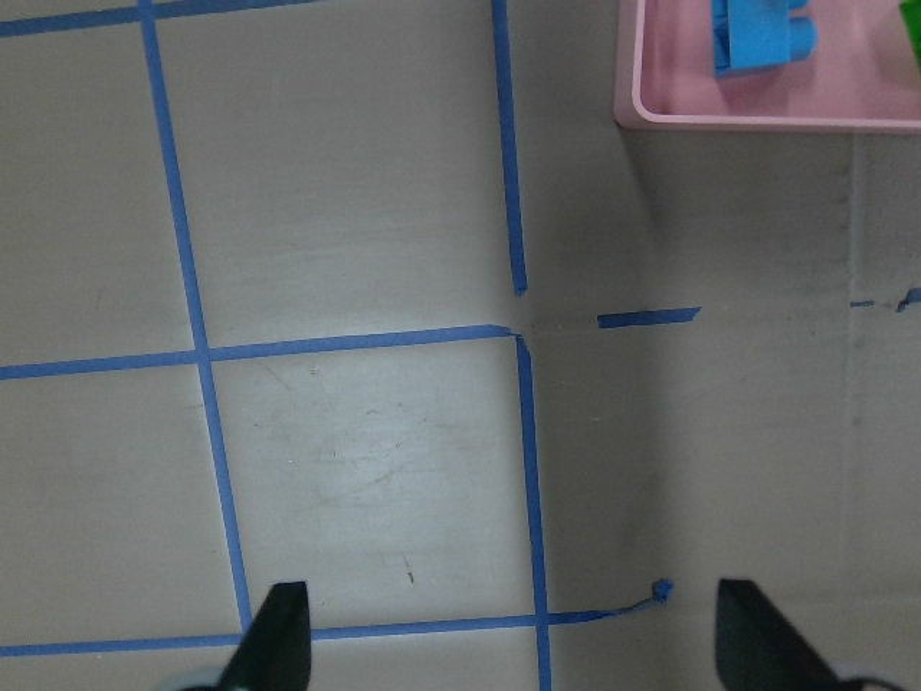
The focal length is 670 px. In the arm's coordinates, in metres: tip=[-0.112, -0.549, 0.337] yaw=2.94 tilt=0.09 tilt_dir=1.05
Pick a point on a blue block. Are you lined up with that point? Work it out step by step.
Blue block: pixel (756, 32)
Where the gripper would land: (494, 335)
Gap right in the picture ≈ 0.165 m
Gap up in the picture ≈ 0.199 m
Picture right, in the arm's axes = (cos(yaw), sin(yaw)) = (cos(2.94), sin(2.94)) = (-0.980, 0.200)
Picture up, in the arm's axes = (-sin(yaw), cos(yaw)) = (-0.200, -0.980)
Move = gap right · picture right + gap up · picture up = 0.165 · (-0.980, 0.200) + 0.199 · (-0.200, -0.980) = (-0.202, -0.162) m
Goal = tip + move = (-0.112, -0.549) + (-0.202, -0.162) = (-0.314, -0.711) m
Length of the move = √((-0.202)² + (-0.162)²) = 0.259 m
Lined up (within 0.02 m)? 0.259 ≥ 0.02, so no
